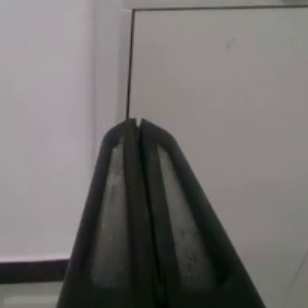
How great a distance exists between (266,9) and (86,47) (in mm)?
323

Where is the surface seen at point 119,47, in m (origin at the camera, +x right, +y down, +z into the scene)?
(-0.028, -0.080, 0.366)

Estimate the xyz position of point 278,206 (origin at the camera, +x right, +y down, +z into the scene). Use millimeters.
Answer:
(127, 55, 532)

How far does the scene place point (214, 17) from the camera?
37.0cm

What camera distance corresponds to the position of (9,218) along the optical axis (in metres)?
0.826

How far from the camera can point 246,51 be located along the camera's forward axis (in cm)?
39.6

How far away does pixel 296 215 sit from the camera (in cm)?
54.8

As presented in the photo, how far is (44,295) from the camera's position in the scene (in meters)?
0.922

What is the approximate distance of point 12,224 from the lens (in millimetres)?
838

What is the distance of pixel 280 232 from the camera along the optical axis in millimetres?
563

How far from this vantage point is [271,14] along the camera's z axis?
37.9 centimetres

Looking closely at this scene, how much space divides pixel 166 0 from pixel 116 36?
0.157 feet

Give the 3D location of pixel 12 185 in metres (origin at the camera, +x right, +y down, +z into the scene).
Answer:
(-0.233, 0.051, 0.778)

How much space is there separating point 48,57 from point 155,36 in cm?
31.7

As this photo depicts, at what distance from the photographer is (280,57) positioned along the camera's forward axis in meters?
0.407

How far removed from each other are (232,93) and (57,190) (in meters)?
0.458

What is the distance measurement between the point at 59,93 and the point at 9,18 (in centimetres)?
12.8
